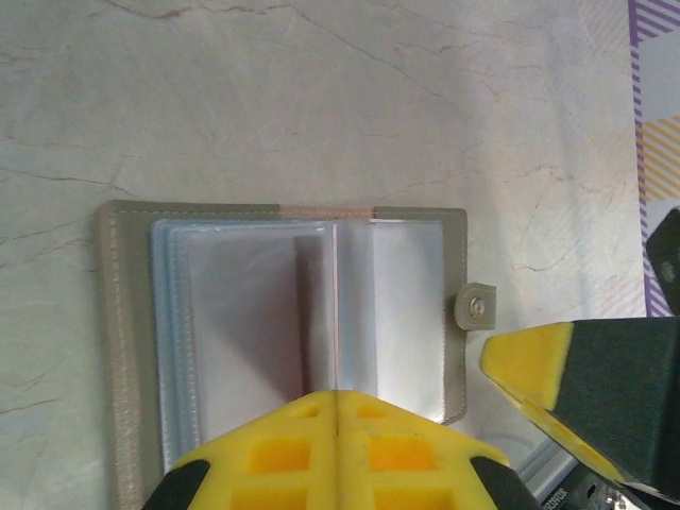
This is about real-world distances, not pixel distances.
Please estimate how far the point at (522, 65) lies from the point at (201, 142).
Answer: about 8.9 inches
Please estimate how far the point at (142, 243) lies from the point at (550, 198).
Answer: about 10.5 inches
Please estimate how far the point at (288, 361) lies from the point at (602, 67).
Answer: about 14.9 inches
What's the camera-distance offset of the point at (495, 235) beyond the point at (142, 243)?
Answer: about 4.8 inches
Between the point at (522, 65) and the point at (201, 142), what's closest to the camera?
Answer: the point at (201, 142)
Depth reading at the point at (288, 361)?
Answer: about 5.5 inches
